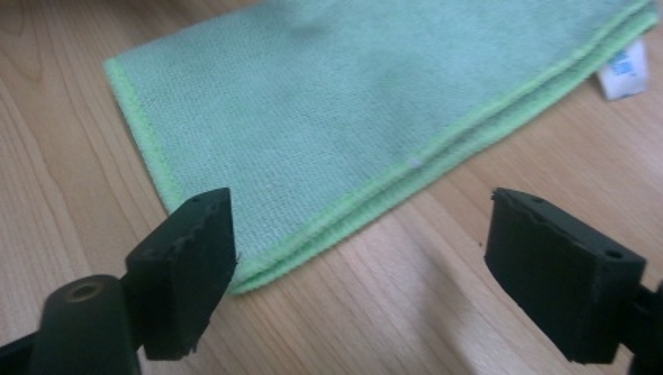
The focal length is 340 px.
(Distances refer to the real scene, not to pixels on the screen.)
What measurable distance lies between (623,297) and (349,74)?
0.412 feet

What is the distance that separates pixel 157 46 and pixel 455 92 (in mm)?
140

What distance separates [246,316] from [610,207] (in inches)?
5.73

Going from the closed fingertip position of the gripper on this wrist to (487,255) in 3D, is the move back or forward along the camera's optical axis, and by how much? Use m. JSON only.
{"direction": "back", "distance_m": 0.018}

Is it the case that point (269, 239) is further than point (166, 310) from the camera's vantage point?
Yes

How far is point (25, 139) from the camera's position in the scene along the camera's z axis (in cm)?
14.9

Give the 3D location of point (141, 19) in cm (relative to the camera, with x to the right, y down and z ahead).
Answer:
(-10.4, -9.2, 18.6)

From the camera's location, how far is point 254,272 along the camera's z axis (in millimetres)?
115

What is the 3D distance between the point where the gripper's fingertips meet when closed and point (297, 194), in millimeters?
27

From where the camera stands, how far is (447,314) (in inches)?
4.57

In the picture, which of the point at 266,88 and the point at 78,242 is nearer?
the point at 78,242

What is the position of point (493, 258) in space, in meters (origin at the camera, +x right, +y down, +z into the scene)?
(0.044, 0.019, 0.091)

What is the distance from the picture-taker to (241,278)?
114 mm

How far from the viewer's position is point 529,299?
79mm

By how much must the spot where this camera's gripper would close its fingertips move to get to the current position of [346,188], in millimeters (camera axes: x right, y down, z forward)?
(-3, -6, 17)

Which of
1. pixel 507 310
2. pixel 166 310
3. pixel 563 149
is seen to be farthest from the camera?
pixel 563 149

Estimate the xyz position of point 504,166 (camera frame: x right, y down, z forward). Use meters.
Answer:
(0.073, -0.009, 0.142)

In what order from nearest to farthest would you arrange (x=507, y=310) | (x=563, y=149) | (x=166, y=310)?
(x=166, y=310) → (x=507, y=310) → (x=563, y=149)

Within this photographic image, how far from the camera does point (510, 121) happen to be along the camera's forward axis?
0.480ft

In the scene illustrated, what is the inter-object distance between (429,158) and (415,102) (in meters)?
0.026

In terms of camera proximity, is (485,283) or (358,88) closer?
(485,283)

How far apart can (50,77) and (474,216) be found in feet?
0.682

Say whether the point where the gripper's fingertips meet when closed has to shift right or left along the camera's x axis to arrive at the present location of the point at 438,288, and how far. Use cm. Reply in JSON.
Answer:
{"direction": "right", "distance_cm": 2.9}

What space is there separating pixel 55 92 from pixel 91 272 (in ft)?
0.317

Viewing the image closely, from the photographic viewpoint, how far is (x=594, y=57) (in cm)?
15.2

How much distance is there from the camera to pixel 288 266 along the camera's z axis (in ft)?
0.392

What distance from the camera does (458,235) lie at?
0.129 m
